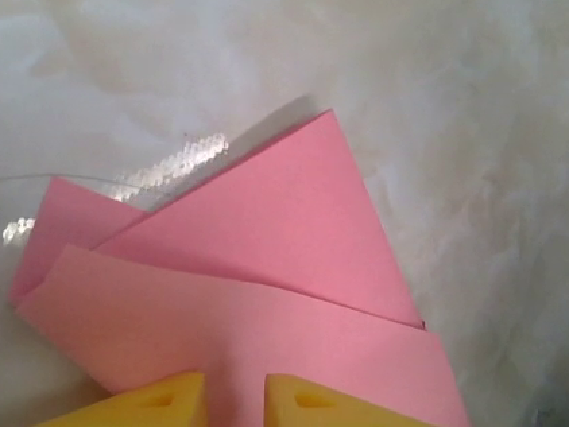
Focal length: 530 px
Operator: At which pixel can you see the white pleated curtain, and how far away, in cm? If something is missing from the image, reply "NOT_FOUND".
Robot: NOT_FOUND
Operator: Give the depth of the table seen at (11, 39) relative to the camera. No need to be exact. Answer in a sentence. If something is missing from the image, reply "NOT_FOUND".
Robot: The image puts the table seen at (11, 39) at a depth of 8 cm.
